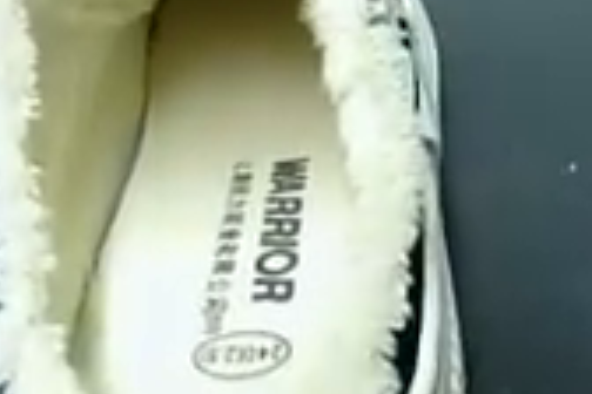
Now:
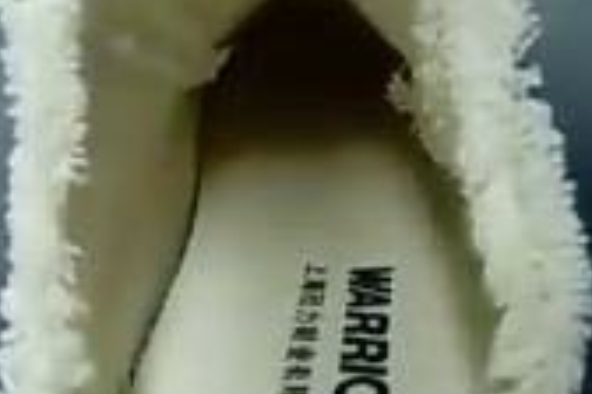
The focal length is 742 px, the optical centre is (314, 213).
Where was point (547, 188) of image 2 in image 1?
[393, 94]
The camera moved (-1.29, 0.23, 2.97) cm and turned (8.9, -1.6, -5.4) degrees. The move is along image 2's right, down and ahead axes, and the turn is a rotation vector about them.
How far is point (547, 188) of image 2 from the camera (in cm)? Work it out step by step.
Match in image 1: (393, 94)
Lens distortion: too large to triangulate
Depth ≈ 8.6 cm
